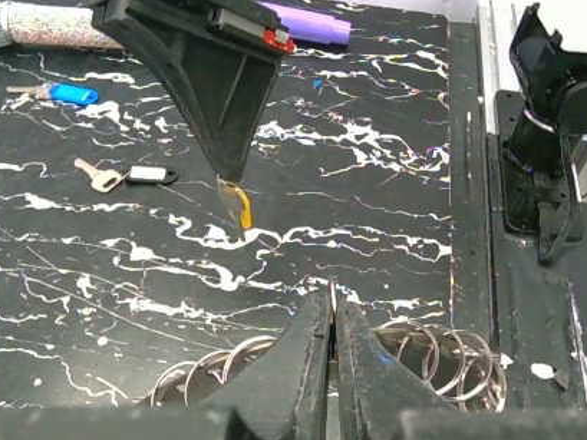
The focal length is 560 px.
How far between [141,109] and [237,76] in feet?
0.87

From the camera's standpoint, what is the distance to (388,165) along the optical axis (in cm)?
53.6

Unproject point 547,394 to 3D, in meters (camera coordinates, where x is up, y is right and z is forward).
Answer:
(-0.128, 0.186, 0.391)

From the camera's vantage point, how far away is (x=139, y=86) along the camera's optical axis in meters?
0.60

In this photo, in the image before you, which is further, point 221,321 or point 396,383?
point 221,321

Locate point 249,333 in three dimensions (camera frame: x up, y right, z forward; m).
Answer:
(-0.085, -0.033, 0.421)

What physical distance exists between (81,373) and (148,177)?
0.19 m

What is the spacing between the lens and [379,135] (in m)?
0.56

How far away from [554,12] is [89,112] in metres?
0.43

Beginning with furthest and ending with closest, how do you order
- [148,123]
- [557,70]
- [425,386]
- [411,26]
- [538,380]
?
[411,26] → [148,123] → [557,70] → [538,380] → [425,386]

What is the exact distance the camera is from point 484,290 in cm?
45.5

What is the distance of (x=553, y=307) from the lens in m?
0.44

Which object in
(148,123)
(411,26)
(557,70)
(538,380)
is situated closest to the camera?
(538,380)

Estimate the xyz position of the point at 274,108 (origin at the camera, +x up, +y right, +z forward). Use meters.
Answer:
(0.115, -0.018, 0.586)

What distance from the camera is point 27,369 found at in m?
0.40

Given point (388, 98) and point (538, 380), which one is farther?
point (388, 98)

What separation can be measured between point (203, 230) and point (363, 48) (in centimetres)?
31.6

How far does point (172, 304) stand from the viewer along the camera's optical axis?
1.430ft

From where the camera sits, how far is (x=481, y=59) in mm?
660

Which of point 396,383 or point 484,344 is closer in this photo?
point 396,383

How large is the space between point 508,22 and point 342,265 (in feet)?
1.46

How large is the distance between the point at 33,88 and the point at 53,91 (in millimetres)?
23

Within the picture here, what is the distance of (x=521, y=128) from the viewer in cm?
50.6
